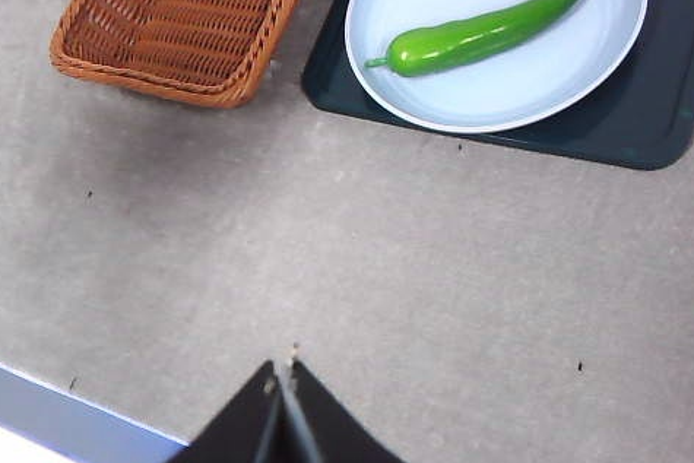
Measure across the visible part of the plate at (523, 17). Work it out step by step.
Real size ~ 19.4 cm
Edges: (347, 17), (643, 17)
Size in pixels = 643 - 347 = 296 px
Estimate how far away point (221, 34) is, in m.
0.541
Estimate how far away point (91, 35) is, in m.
0.546
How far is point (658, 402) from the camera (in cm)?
36.6
